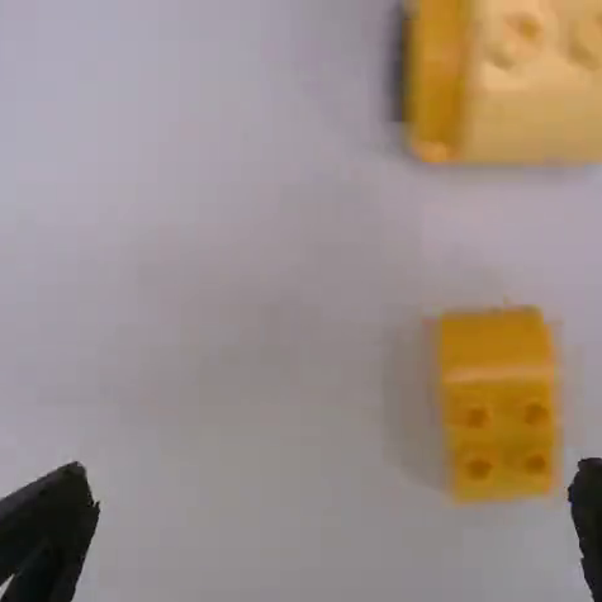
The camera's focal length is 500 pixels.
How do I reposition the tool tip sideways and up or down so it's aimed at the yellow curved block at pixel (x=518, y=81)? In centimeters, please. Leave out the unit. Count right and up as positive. 3.7, 7.0
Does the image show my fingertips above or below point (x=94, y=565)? above
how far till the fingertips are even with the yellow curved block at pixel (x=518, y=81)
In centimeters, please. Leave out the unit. 3.8
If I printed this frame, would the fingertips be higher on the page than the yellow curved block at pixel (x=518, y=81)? no
